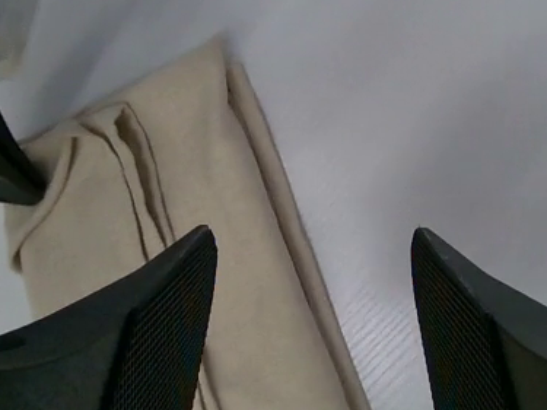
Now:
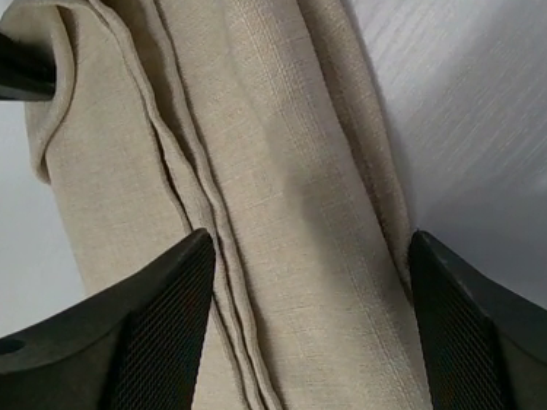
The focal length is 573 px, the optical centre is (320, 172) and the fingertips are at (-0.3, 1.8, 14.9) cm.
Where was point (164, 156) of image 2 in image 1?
[142, 238]
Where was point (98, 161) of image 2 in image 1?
[76, 247]
